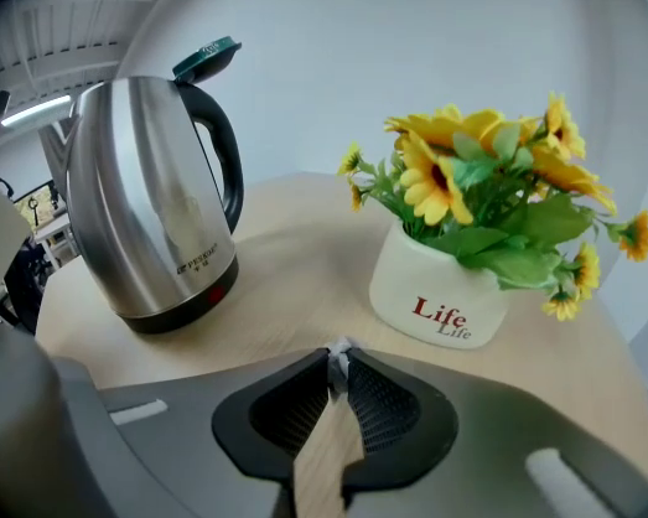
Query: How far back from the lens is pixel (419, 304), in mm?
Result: 129 mm.
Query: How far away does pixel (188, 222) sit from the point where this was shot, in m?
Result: 0.143 m.
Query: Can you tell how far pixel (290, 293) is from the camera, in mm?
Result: 193 mm.
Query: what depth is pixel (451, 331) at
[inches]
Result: 4.9 in.
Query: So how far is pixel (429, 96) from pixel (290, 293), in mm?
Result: 804 mm.
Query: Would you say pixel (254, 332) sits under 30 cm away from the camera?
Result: Yes.
